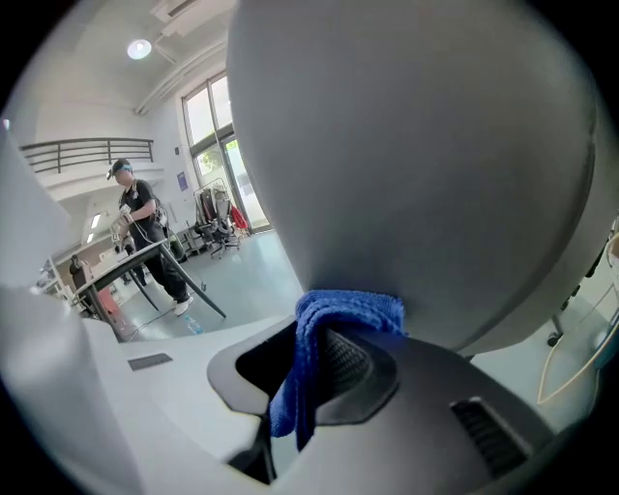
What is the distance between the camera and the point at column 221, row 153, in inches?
109.8 in
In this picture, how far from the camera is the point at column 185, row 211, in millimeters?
3175 mm
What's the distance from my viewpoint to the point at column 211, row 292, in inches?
57.2 in
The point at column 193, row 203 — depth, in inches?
121.6 in
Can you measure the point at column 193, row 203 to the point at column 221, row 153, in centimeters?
144.4 cm
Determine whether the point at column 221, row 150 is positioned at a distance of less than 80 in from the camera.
No
